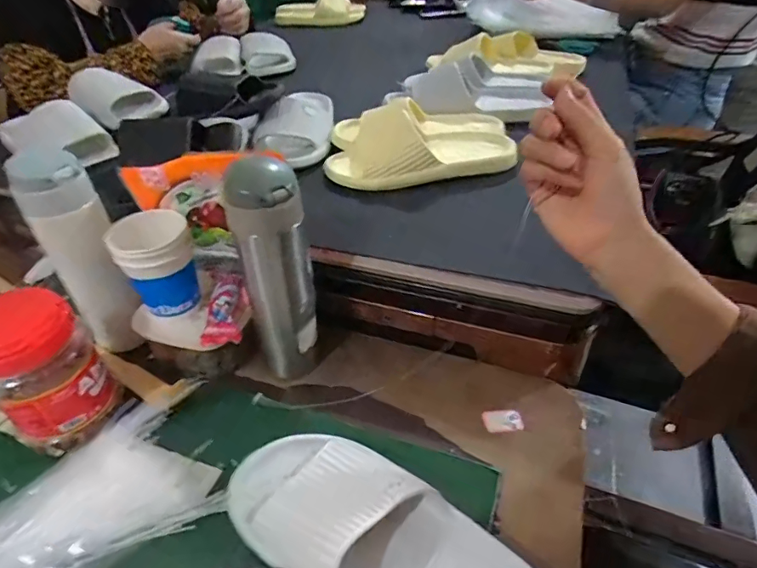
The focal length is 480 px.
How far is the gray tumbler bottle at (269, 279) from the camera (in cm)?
46.5
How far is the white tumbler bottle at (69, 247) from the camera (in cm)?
49.1
